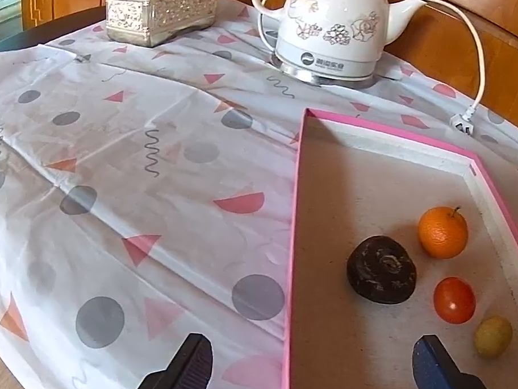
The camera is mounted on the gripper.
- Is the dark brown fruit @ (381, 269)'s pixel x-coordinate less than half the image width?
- No
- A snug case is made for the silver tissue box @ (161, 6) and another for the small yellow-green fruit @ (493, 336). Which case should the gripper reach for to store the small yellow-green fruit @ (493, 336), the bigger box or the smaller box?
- The smaller box
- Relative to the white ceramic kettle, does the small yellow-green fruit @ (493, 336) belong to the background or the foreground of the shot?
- The foreground
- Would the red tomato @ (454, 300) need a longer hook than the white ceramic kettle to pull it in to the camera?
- No
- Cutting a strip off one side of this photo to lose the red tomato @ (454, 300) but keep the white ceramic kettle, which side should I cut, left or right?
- Right
